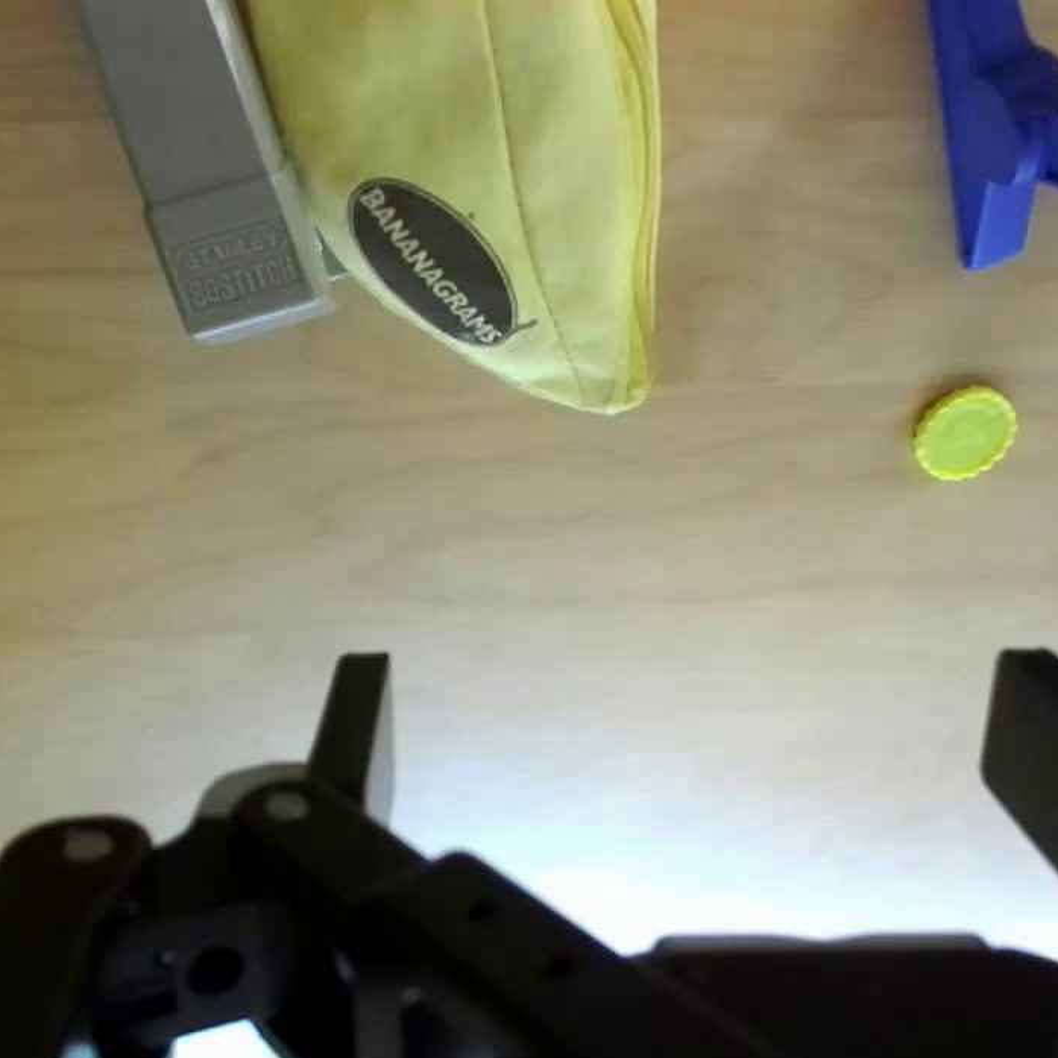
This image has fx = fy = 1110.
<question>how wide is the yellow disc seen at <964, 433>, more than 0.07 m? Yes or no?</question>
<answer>no</answer>
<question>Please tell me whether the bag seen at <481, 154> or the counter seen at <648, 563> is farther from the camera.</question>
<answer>The counter is farther.</answer>
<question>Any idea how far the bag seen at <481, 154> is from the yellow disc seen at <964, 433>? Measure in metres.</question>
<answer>Best guess: 0.196 m.</answer>
